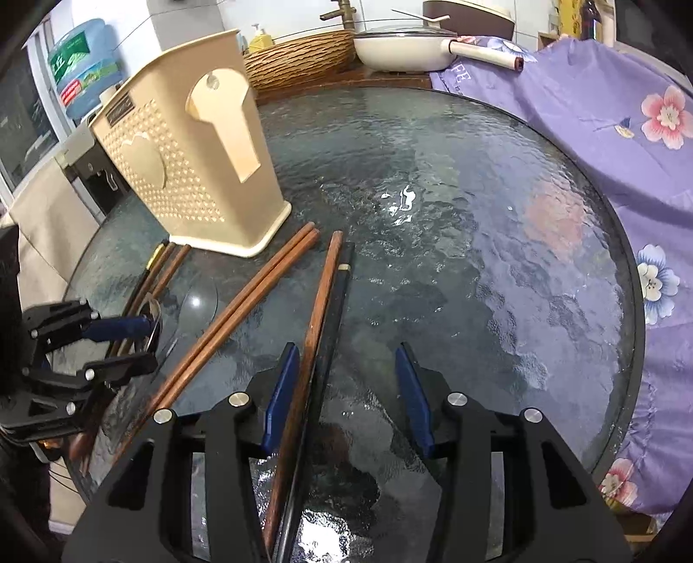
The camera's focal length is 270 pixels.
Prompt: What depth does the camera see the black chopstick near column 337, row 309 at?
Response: It's about 15.5 centimetres away.

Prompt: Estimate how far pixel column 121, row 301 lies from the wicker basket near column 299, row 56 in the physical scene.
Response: Estimated: 69.3 centimetres.

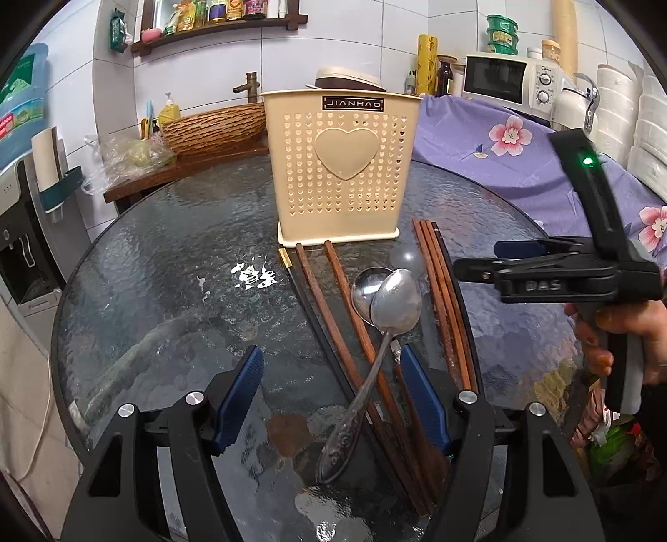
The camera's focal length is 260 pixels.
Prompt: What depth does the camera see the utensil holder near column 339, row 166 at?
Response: It's about 21.3 centimetres away.

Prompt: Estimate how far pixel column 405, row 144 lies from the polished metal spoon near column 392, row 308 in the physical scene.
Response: Estimated: 15.2 centimetres.

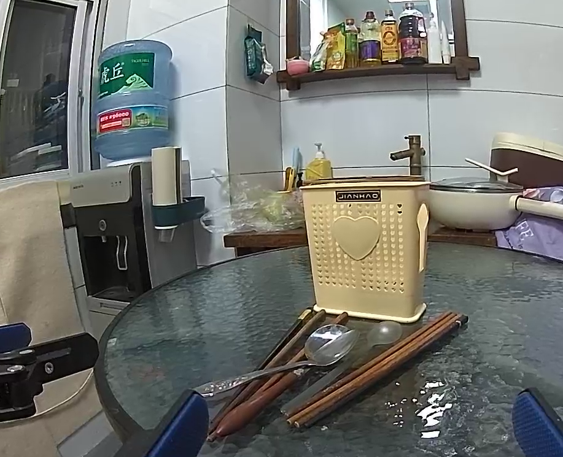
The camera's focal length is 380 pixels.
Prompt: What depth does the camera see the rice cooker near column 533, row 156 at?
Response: It's about 94.5 centimetres away.

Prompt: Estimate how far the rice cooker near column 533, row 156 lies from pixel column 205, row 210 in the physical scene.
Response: Estimated: 106.4 centimetres.

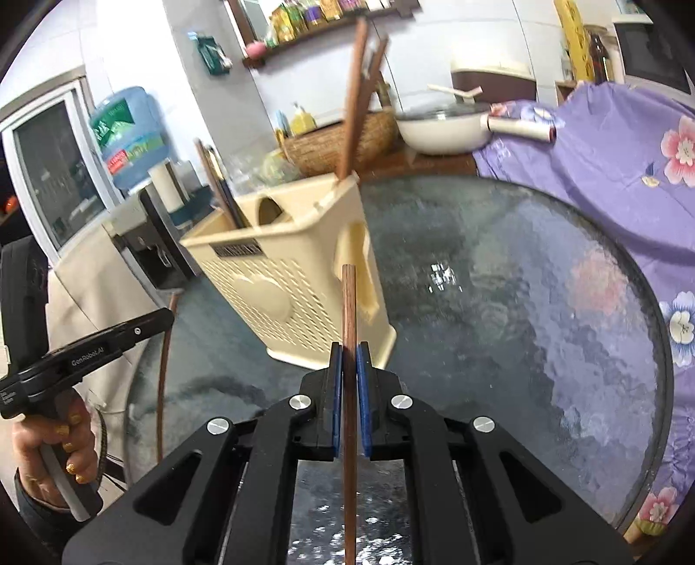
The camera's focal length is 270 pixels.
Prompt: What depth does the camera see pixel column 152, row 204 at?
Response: It's about 69.6 centimetres away.

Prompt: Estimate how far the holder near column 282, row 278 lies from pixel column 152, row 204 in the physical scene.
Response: Estimated: 85.2 centimetres.

